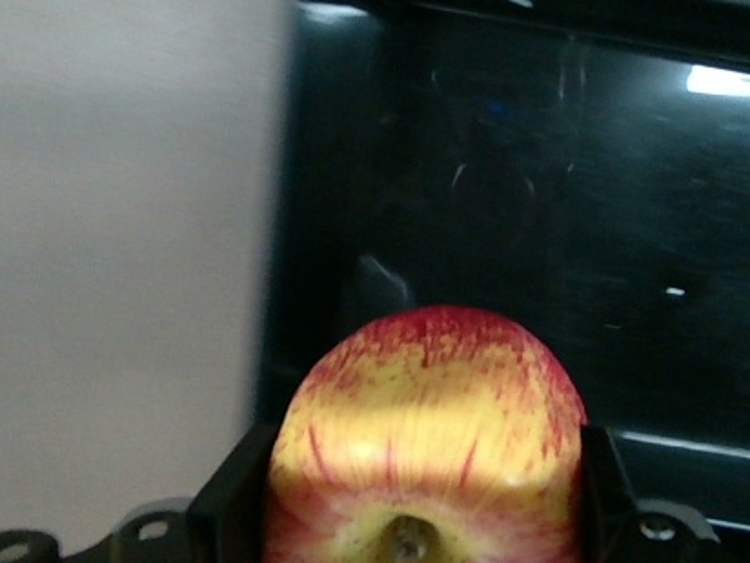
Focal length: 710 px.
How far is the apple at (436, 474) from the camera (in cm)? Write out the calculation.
Actual size ~ 6.1 cm
Opposite edges: (268, 474), (581, 474)
Size in the image = 581 - 268 = 313 px
Depth = focal length * actual size / size in the image = 710 * 6.1 / 313 = 13.8 cm
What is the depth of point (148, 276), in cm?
33.4
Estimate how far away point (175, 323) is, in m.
0.338
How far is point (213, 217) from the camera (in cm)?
32.7
